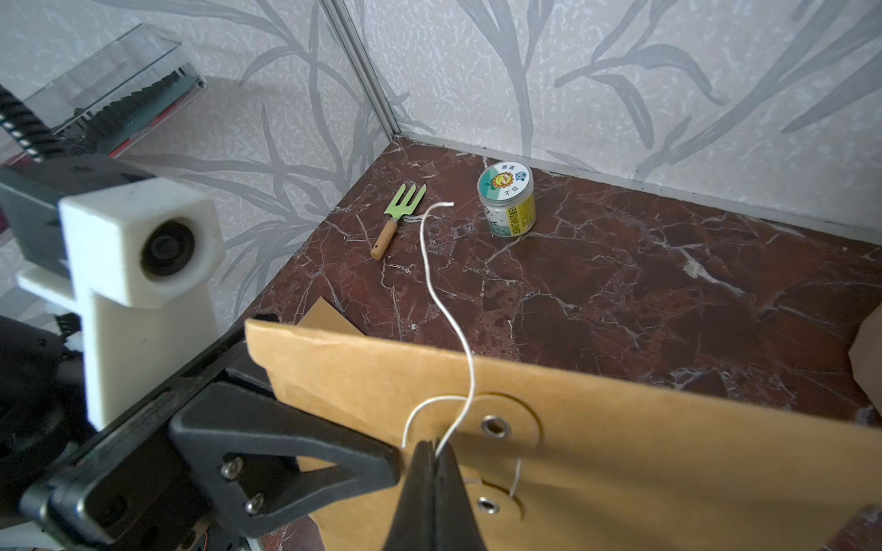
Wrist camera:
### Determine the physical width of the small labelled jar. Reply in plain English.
roughly 3.1 inches

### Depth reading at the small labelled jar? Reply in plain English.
Maybe 18.8 inches.

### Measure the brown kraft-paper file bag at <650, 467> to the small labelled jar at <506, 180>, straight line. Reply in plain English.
approx 17.3 inches

